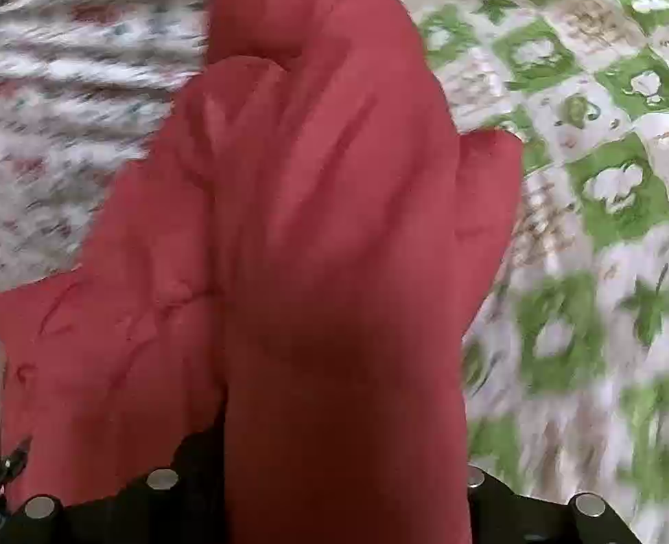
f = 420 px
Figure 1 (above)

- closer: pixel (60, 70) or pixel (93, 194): pixel (60, 70)
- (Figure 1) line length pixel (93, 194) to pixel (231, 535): 47 cm
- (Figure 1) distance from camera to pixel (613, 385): 12 cm
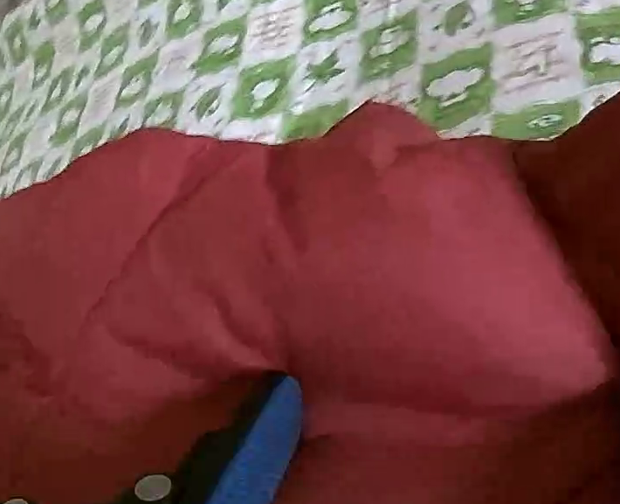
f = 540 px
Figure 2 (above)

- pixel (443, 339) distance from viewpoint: 11 cm
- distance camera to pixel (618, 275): 10 cm
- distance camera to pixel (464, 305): 11 cm
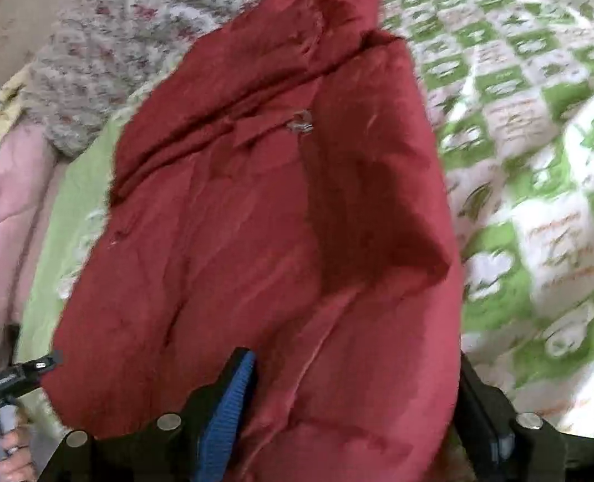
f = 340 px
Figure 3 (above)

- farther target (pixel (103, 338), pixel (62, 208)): pixel (62, 208)
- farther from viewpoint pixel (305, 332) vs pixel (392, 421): pixel (305, 332)
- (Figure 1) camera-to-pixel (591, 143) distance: 15 cm
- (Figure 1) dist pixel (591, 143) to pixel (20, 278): 77 cm
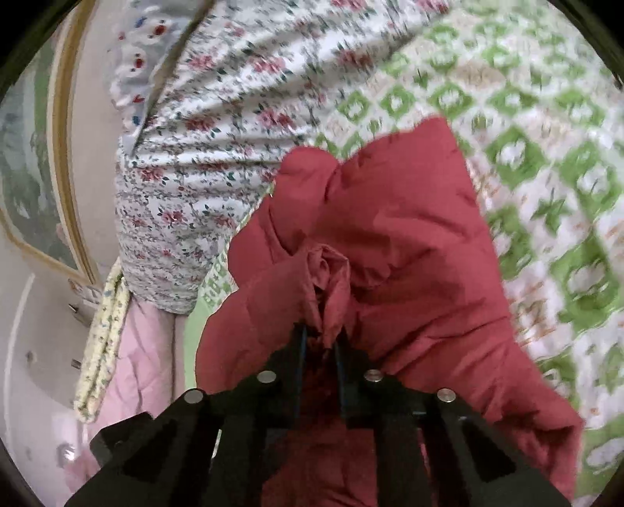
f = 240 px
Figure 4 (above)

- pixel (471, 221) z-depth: 10 cm
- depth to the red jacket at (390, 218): 11 cm
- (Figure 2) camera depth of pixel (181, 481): 8 cm
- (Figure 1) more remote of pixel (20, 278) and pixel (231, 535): pixel (20, 278)
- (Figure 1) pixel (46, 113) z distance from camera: 33 cm
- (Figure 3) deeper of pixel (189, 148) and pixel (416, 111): pixel (189, 148)
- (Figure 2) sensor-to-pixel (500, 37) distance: 23 cm
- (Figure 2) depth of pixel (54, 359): 14 cm
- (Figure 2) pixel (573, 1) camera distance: 21 cm
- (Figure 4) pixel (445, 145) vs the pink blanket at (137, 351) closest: pixel (445, 145)
